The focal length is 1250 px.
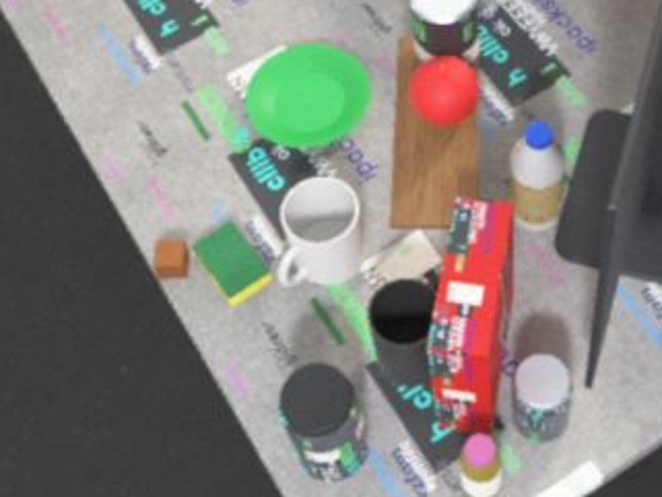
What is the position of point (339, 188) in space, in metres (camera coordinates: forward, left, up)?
(1.450, -0.010, 0.069)

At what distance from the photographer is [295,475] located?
1.388 meters

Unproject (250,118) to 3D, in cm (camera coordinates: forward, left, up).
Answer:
(159.0, 10.2, 16.5)

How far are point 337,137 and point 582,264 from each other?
1.130ft

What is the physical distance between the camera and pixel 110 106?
1652mm

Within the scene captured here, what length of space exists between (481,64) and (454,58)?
26.1cm

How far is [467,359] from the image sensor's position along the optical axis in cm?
120.8

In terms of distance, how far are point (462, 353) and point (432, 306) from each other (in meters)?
0.191

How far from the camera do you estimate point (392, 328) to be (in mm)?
1449

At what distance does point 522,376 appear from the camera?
129.5 cm

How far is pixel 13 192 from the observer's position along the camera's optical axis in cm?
273.8

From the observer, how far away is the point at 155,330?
100.03 inches

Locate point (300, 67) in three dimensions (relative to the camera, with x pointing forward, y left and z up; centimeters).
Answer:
(163.4, 4.1, 23.9)

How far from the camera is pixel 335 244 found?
1.407m

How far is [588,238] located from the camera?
1.464m
